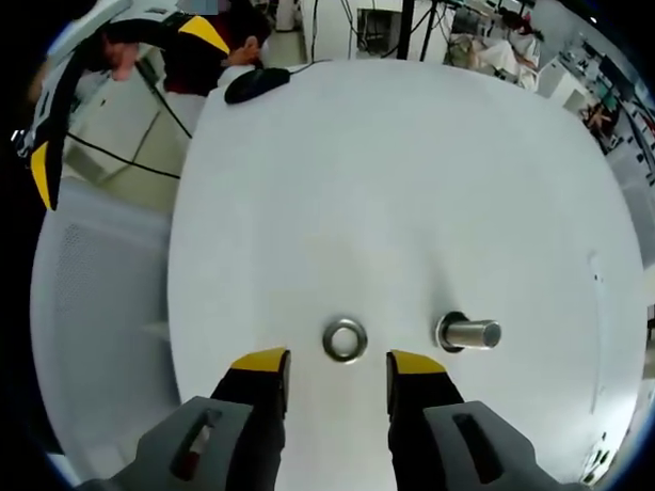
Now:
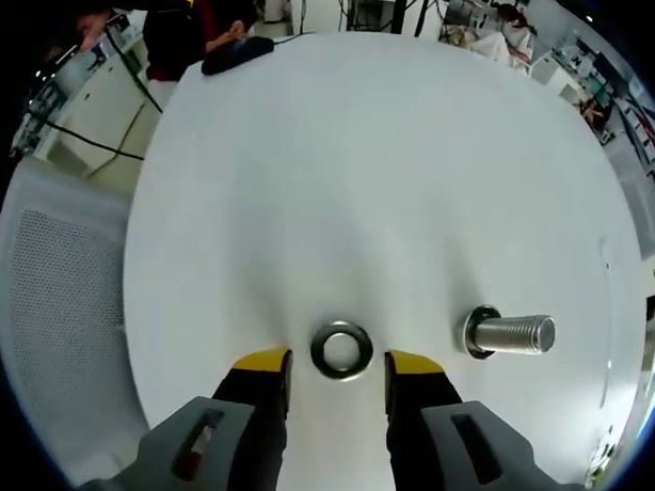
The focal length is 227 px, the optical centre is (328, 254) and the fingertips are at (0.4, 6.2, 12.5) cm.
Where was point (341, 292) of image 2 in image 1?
[342, 298]
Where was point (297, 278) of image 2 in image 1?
[308, 288]
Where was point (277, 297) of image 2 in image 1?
[293, 302]
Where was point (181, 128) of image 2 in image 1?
[210, 157]
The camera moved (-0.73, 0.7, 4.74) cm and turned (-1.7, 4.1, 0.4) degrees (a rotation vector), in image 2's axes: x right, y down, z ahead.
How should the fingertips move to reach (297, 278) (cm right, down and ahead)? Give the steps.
Match in image 1: (308, 288)
Lens distortion: small
With the camera's turn undone = (308, 288) rotated by (1.7, -4.1, -0.4) degrees = (292, 282)
Shift in x = 292 - 297 = -5 px, too small to triangulate
Depth ≈ 13.5 cm
Right of the camera = (x - centre x) × depth / focal length = (297 - 328) × 13.5 / 227 = -1.8 cm
Down from the camera = (y - centre y) × depth / focal length = (278 - 254) × 13.5 / 227 = 1.4 cm
From the fingertips = (right, down, depth) - fingertips = (-1.8, 1.4, 13.5) - (0.4, 6.2, 12.5) = (-2.2, -4.8, 1.0) cm
Between the fingers? no
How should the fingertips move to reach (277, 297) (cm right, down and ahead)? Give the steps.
Match in image 1: (293, 302)
Lens distortion: small
With the camera's turn undone = (293, 302) rotated by (1.7, -4.1, -0.4) degrees = (277, 296)
Shift in y = 296 - 297 = -1 px, too small to triangulate
Depth ≈ 13.2 cm
Right of the camera = (x - centre x) × depth / focal length = (277 - 328) × 13.2 / 227 = -3.0 cm
Down from the camera = (y - centre y) × depth / focal length = (297 - 254) × 13.2 / 227 = 2.5 cm
From the fingertips = (right, down, depth) - fingertips = (-3.0, 2.5, 13.2) - (0.4, 6.2, 12.5) = (-3.4, -3.7, 0.7) cm
Between the fingers? no
